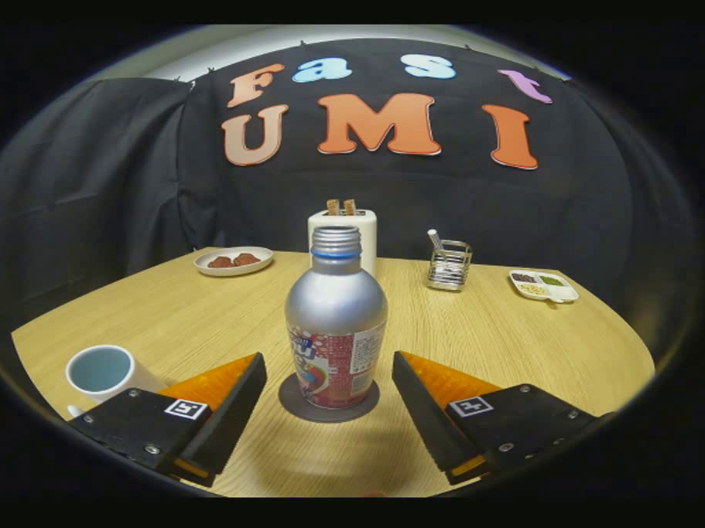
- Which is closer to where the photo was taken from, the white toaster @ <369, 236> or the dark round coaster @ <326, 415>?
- the dark round coaster
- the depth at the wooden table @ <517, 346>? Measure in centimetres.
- 27.2 centimetres
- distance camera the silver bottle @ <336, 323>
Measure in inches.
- 5.9 inches
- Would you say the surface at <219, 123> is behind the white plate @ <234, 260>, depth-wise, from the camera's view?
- yes
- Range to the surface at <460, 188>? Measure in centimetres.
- 64.4 centimetres
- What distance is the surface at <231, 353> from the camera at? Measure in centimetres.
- 26.7 centimetres
